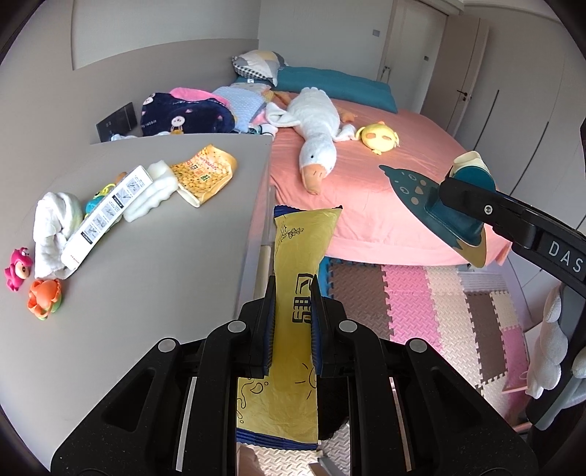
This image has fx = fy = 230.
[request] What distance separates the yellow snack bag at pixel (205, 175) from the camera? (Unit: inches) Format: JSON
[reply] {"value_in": 10.7}
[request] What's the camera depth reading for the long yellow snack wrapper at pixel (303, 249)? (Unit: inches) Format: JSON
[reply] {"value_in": 4.7}
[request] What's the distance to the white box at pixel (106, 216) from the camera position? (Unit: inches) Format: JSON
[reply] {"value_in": 7.2}
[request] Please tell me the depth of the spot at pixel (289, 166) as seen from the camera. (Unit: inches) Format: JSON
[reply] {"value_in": 32.1}
